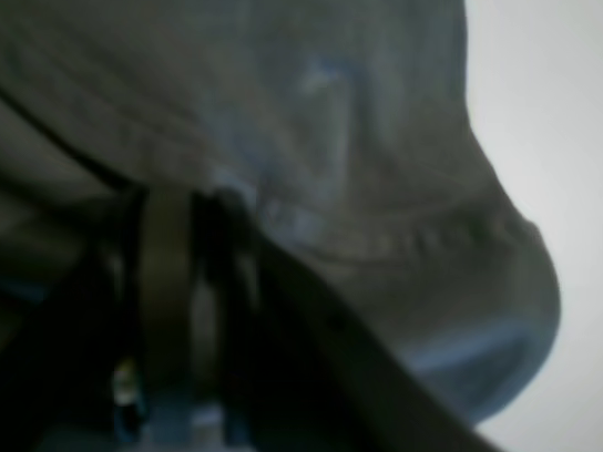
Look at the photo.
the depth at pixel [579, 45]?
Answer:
17.2 cm.
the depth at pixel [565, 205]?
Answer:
17.9 cm.
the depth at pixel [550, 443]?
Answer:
19.4 cm.
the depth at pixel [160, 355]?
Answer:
8.9 cm.
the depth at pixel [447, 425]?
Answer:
6.6 cm.
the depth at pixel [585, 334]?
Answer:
19.6 cm.
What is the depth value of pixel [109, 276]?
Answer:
8.6 cm.
